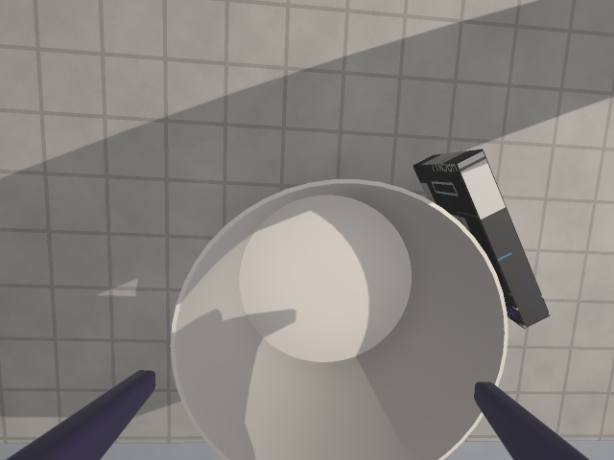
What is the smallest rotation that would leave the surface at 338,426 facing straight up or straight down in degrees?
85°
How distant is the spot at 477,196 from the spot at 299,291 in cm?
13 centimeters
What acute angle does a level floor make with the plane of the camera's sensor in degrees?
9°
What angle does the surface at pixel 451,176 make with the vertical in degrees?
0°
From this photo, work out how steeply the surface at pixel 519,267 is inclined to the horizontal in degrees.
0°
